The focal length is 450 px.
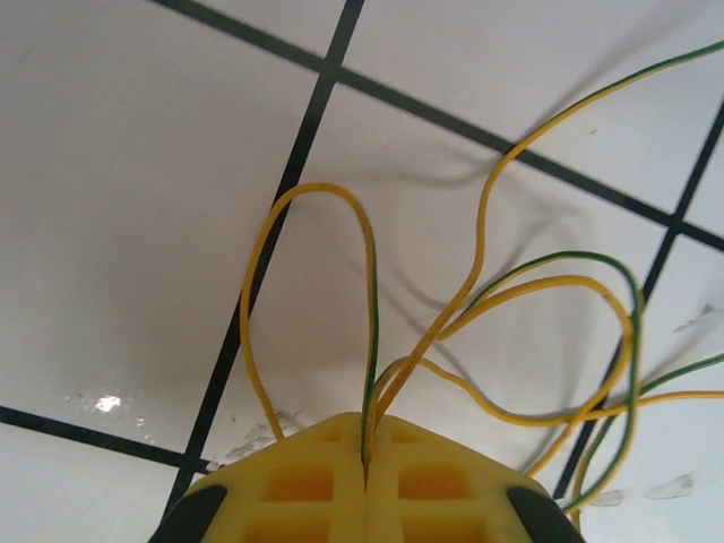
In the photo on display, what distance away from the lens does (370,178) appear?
107 millimetres

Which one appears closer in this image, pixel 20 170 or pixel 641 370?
pixel 20 170

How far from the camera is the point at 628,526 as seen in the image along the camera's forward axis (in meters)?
0.131

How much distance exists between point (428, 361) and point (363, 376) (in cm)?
1.7

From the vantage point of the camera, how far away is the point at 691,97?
0.115 m

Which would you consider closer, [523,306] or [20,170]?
[20,170]

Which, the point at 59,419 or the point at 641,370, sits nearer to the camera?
the point at 59,419

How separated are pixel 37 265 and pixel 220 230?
1.60 inches

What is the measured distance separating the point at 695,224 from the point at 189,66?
13.5 centimetres

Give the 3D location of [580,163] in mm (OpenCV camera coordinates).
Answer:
(56, -28, 114)

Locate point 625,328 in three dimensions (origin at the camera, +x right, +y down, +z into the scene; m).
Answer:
(0.072, 0.015, 0.121)

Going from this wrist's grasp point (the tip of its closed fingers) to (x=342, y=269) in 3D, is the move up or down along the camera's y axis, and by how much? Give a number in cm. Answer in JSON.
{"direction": "up", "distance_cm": 3.5}

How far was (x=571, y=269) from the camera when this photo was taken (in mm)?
117

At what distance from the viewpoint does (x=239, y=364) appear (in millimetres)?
108

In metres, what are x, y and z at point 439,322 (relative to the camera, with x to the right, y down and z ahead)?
(0.020, 0.012, 0.114)

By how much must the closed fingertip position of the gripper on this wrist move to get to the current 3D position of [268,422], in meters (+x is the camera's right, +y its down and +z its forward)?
(-0.024, 0.003, 0.017)

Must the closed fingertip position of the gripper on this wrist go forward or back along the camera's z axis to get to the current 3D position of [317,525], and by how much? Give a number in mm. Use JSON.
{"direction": "back", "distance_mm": 36}

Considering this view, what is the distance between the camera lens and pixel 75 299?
0.101m

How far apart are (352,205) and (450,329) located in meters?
0.040

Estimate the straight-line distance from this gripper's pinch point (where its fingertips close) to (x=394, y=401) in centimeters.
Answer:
2.2

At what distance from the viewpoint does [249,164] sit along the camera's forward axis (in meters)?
0.102

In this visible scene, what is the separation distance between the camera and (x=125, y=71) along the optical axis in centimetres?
9.6

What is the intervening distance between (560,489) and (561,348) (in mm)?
41

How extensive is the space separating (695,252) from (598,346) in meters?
0.037

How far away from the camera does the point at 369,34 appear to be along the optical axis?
10.2 cm
